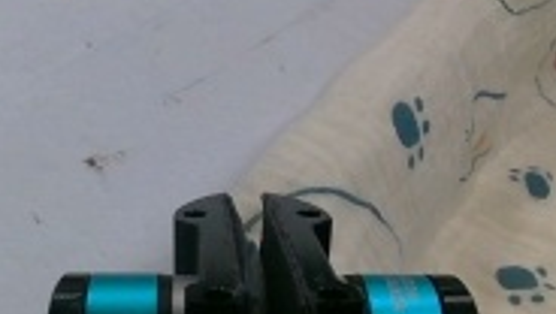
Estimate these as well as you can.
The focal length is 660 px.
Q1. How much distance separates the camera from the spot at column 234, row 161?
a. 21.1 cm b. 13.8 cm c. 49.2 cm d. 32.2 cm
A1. a

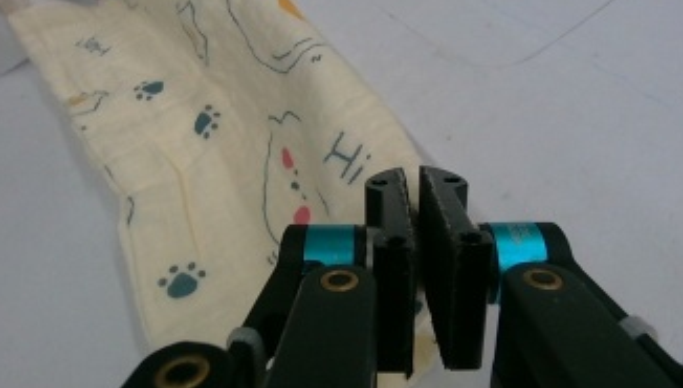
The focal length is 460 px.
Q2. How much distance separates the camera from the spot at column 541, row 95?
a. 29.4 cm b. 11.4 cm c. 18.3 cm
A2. c

